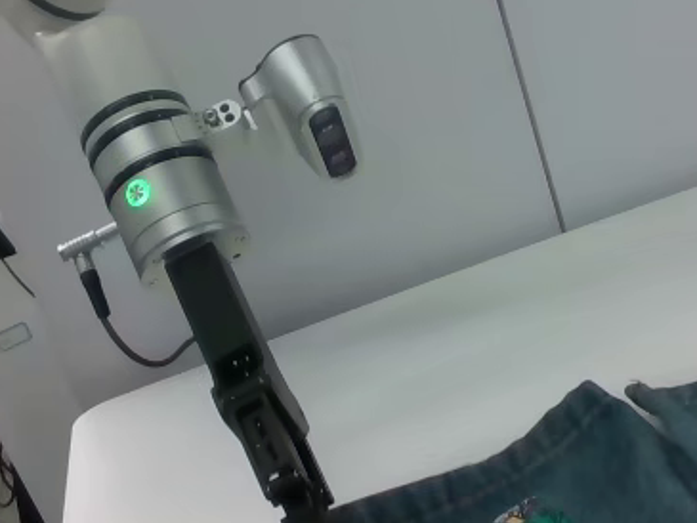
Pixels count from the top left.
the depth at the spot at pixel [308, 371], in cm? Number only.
76.7

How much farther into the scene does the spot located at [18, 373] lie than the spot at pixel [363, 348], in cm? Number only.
74.8

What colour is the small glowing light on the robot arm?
The small glowing light is green.

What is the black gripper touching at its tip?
A dark blue piece of fabric

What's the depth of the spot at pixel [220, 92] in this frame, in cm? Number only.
80.4

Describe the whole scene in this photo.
A silver and white robot arm with a black gripper reaches down to dark blue fabric on a white surface. A camera-like device is mounted on the side of the arm, and a black cable is plugged into its other side. Behind it is a plain light grey wall with a dark seam.

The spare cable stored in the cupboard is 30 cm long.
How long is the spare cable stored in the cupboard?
The spare cable is 30 cm long.

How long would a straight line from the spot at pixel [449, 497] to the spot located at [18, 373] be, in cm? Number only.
109.9

